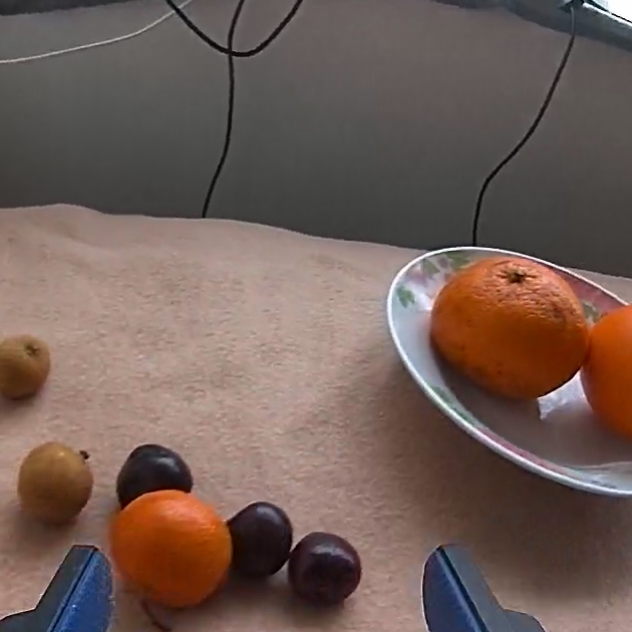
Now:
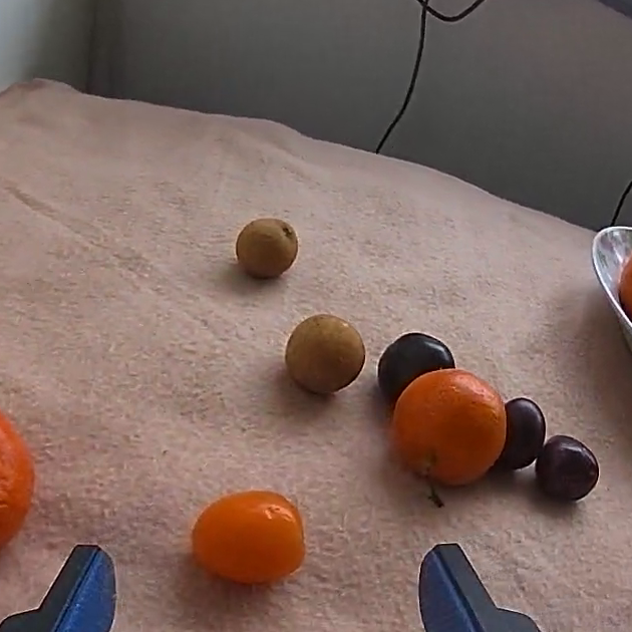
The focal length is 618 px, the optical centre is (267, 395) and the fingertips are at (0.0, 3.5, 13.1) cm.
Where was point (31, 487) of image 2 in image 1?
out of view
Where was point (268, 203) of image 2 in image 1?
[40, 307]
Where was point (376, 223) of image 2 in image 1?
[154, 305]
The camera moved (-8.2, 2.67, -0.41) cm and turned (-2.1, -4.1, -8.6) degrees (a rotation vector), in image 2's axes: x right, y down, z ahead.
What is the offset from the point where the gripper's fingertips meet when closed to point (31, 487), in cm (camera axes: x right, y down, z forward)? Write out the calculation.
Match in image 1: out of view, so can't triangulate
Depth by eye ≈ 14.8 cm
Right of the camera ≈ -6.0 cm
Down from the camera ≈ 2.3 cm
Offset = (right, down, depth) − fingertips = (-6.0, 2.3, 14.8) − (0.0, 3.5, 13.1) = (-6.0, -1.2, 1.7) cm
Would closing now pinch that exact spot? no
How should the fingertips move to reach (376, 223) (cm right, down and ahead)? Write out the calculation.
Match in image 1: (154, 305)
Lens distortion: small
With the camera's turn undone = (154, 305) rotated by (2.1, 4.1, 8.6) degrees = (215, 270)
Parallax in x = 215 − 376 = -161 px
Pixels from centre = 215 − 267 = -52 px
Depth = (focal length × move right − pixels from centre × move ahead) / parallax = (618 × (-8.2) − (-52) × (-0.41)) / (-161) = (-5067.6 − 21.32) / (-161) = -5088.92 / (-161) = 31.6 cm
Right of the camera ≈ 5.8 cm
Down from the camera ≈ -9.2 cm
Offset = (right, down, depth) − fingertips = (5.8, -9.2, 31.6) − (0.0, 3.5, 13.1) = (5.8, -12.7, 18.5) cm
Would closing now pinch that exact spot? no
